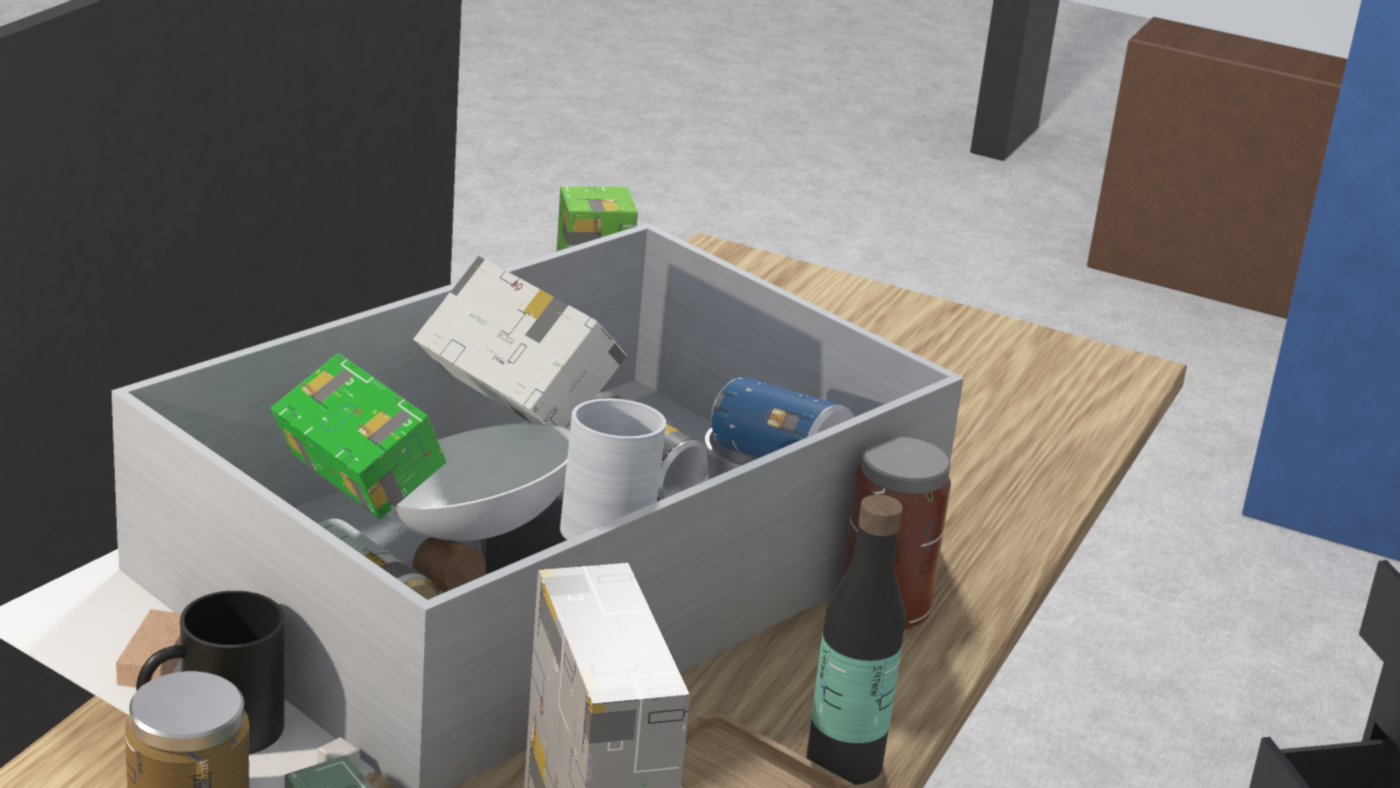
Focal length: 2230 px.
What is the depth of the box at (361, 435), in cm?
184.9
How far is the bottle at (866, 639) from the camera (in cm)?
163.7
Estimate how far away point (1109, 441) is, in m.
2.23
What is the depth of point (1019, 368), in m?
2.36
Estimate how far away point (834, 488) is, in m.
1.87
